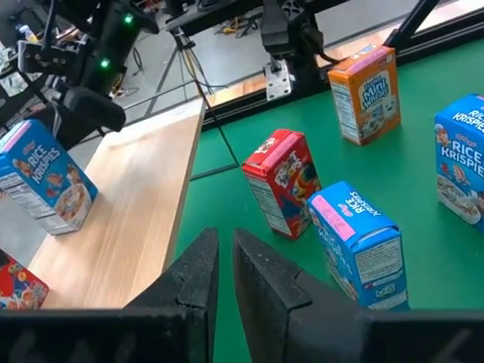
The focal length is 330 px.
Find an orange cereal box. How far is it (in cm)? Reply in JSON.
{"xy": [364, 85], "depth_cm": 43.7}
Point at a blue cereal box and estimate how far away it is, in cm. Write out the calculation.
Position in the image: (29, 166)
Edges: (3, 138), (84, 216)
Apparent size = sqrt((84 - 3)^2 + (216 - 138)^2) = 112 px
Physical size: about 12.6 cm
Distance = focal length * physical size / apparent size = 330 * 12.6 / 112 = 37.1 cm
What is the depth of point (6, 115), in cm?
469.5
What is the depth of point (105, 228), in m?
0.371
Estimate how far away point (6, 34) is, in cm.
349.8
